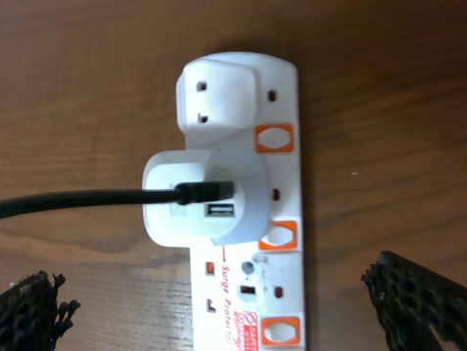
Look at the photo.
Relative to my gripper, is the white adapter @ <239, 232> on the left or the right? Right
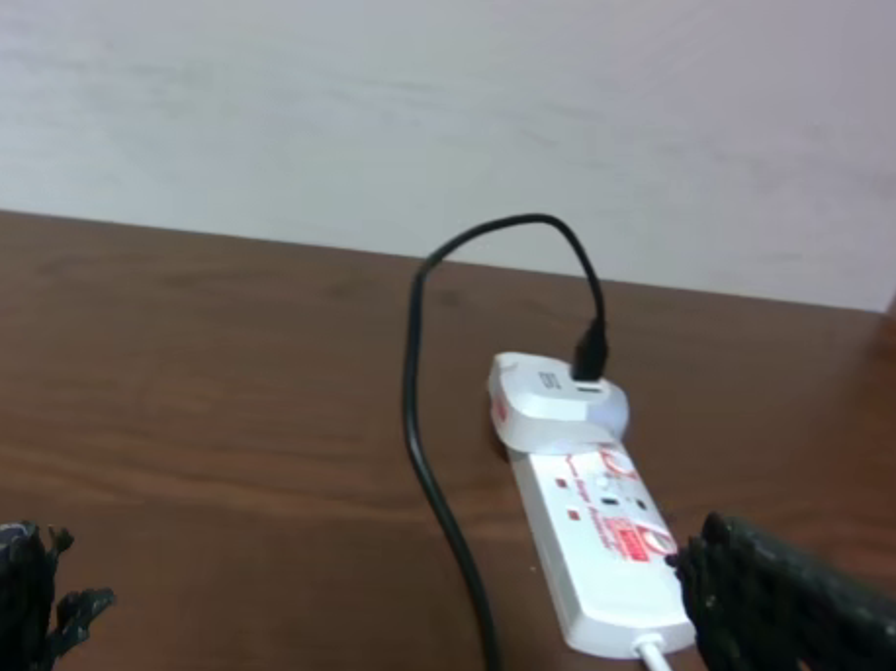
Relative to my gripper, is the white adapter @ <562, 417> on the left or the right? Right
